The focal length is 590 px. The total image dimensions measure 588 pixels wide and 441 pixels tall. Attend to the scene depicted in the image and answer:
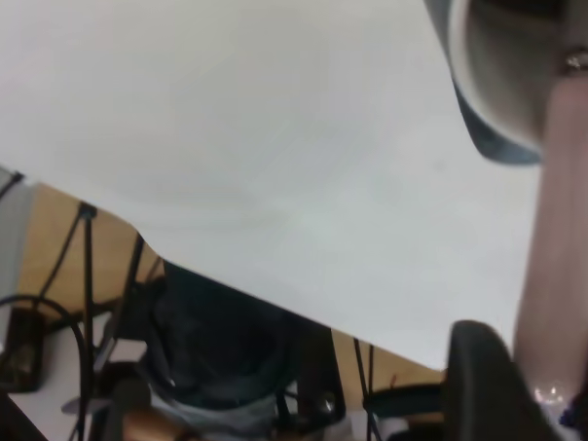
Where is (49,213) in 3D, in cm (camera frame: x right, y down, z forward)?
(-55.2, -1.5, 137.1)

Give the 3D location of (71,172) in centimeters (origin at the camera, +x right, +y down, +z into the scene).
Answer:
(-10.8, -2.3, 29.5)

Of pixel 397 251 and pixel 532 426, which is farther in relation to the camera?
pixel 397 251

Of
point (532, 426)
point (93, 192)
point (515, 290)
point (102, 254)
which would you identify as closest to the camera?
point (532, 426)

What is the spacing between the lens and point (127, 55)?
226 mm

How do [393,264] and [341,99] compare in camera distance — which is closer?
[341,99]

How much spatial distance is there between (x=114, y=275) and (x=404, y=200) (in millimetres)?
1417

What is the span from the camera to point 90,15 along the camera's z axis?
20.8 cm

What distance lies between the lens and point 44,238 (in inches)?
57.72

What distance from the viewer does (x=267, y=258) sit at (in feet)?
1.266

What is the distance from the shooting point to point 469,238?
0.365 m

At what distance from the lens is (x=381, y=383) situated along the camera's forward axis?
2.048 metres

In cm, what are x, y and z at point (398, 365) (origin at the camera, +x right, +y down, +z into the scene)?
(36.3, 50.4, 205.7)

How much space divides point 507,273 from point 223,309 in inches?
29.34

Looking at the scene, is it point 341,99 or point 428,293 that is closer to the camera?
point 341,99

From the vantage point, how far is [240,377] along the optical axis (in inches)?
43.64

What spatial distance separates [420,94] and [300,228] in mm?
125

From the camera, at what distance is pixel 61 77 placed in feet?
0.772

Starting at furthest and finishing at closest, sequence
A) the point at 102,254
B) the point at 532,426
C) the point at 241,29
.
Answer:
the point at 102,254 > the point at 241,29 > the point at 532,426

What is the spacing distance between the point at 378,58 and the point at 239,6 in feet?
0.190

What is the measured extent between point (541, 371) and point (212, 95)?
17.9cm

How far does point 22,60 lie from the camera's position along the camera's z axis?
227 mm

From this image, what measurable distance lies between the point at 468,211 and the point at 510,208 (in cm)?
2.3
